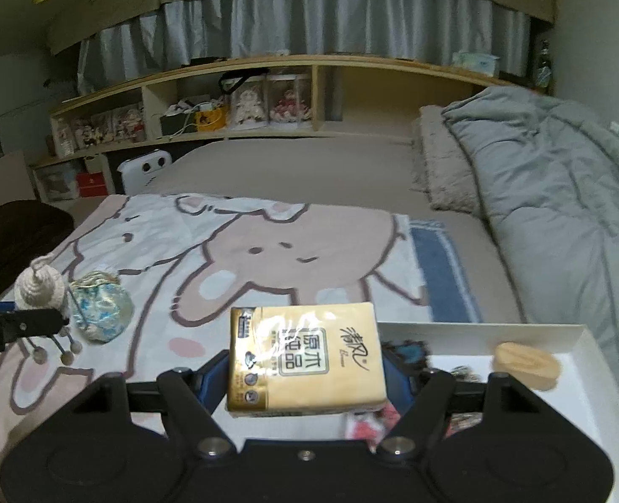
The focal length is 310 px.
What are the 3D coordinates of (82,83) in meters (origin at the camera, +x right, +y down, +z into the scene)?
(-1.346, -1.048, 1.306)

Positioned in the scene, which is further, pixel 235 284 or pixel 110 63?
pixel 110 63

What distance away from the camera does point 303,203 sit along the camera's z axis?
691 mm

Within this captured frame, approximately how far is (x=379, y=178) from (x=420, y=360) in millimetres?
644

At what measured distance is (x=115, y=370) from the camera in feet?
1.006

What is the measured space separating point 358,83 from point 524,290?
1.087 metres

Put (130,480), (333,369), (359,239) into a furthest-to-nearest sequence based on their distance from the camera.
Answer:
1. (359,239)
2. (333,369)
3. (130,480)

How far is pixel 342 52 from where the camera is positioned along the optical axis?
113.4 cm

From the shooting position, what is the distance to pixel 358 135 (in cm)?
106.4

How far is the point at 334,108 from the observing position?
1.259m

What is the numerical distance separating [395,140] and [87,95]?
4.560ft

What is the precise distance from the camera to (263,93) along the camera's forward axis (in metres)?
1.118

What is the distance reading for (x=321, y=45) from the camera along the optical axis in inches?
44.87

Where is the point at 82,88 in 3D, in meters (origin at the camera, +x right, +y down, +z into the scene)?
(-1.348, -1.017, 1.326)

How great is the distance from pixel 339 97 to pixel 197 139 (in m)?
0.612

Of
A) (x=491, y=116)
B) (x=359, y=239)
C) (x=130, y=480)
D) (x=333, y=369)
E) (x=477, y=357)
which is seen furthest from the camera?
(x=491, y=116)

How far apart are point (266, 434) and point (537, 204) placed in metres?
0.580

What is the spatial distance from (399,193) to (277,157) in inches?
15.19

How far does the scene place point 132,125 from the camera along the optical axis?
1.209 m

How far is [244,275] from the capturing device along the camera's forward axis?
46.1 centimetres

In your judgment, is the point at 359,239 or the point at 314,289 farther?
the point at 359,239

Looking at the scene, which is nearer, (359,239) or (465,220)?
(359,239)

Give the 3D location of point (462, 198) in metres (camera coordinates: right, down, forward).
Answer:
(0.362, -0.130, 0.676)
